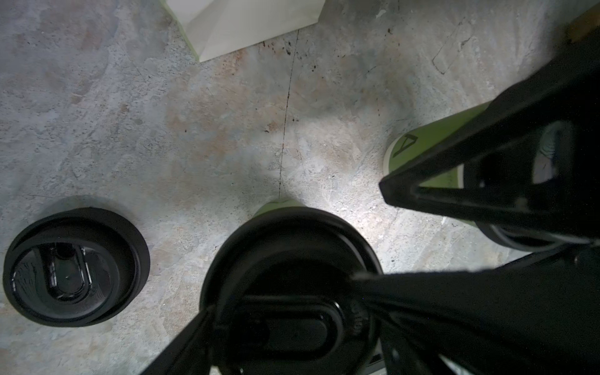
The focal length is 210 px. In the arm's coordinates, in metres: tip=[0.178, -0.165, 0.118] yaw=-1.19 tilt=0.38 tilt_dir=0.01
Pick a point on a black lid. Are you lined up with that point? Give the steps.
Black lid: at (78, 259)
Spot straight below the gripper: (293, 314)
Gap right in the picture ≈ -0.150 m
Gap up in the picture ≈ -0.003 m
Picture right, in the arm's axes = (cos(yaw), sin(yaw)) = (cos(-1.19), sin(-1.19)) = (0.372, -0.928)
Picture up, in the arm's axes = (-sin(yaw), cos(yaw)) = (0.928, 0.372)
Move = gap right · picture right + gap up · picture up = -0.150 · (0.372, -0.928) + (-0.003) · (0.928, 0.372) = (-0.059, 0.138) m
Goal = tip + move = (0.178, -0.165) + (-0.059, 0.138) = (0.119, -0.027) m
Length of the move = √((-0.059)² + 0.138²) = 0.150 m
Lined up (within 0.02 m)? 0.150 ≥ 0.02, so no
